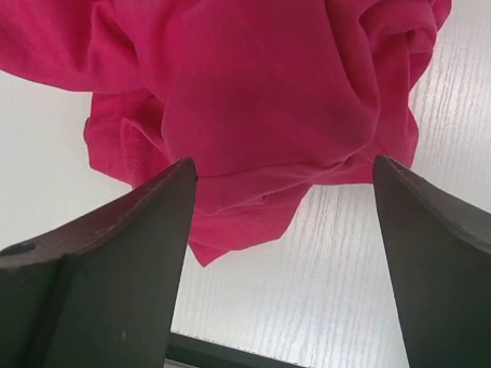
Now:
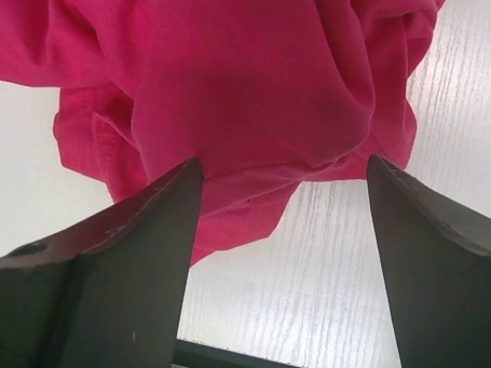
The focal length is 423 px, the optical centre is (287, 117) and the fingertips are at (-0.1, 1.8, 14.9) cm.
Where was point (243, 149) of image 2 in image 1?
[261, 148]
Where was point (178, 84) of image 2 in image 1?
[206, 90]
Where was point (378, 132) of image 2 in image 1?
[382, 136]
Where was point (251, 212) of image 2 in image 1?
[264, 213]
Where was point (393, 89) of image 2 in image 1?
[397, 97]
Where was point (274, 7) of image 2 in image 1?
[292, 24]
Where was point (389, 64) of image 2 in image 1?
[393, 75]
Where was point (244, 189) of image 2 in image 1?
[260, 185]
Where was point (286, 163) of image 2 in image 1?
[299, 162]
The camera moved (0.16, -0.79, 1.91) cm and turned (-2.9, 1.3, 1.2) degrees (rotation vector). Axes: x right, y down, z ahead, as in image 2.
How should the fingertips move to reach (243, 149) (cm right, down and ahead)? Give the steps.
Same point in image 1: (261, 148)
Lens distortion: small
Corrected for the turn = (261, 148) rotated by (2.9, -1.3, -1.2) degrees = (252, 127)
Shift in y = 127 − 149 = -22 px
Pixels from centre = 127 − 117 = 10 px
Depth = (focal length × move down − pixels from centre × move ahead) / shift = (423 × (-0.79) − 10 × 1.91) / (-22) = (-334.17 − 19.1) / (-22) = -353.27 / (-22) = 16.1 cm
Right of the camera = (x − centre x) × depth / focal length = (243 − 287) × 16.1 / 423 = -1.7 cm
Down from the camera = (y − centre y) × depth / focal length = (149 − 117) × 16.1 / 423 = 1.2 cm
Offset = (right, down, depth) − fingertips = (-1.7, 1.2, 16.1) − (-0.1, 1.8, 14.9) = (-1.6, -0.6, 1.2) cm
Is that point where the fingertips would close? maybe
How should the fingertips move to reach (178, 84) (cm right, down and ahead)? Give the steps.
Same point in image 1: (206, 90)
Lens distortion: small
Corrected for the turn = (206, 90) rotated by (2.9, -1.3, -1.2) degrees = (195, 70)
Shift in x = 195 − 178 = 17 px
Pixels from centre = 195 − 287 = -92 px
Depth = (focal length × move right − pixels from centre × move ahead) / shift = (423 × 0.16 − (-92) × 1.91) / 17 = (67.68 − (-175.72)) / 17 = 243.4 / 17 = 14.3 cm
Right of the camera = (x − centre x) × depth / focal length = (178 − 287) × 14.3 / 423 = -3.7 cm
Down from the camera = (y − centre y) × depth / focal length = (84 − 117) × 14.3 / 423 = -1.1 cm
Offset = (right, down, depth) − fingertips = (-3.7, -1.1, 14.3) − (-0.1, 1.8, 14.9) = (-3.6, -2.9, -0.6) cm
Is that point where the fingertips would close? no
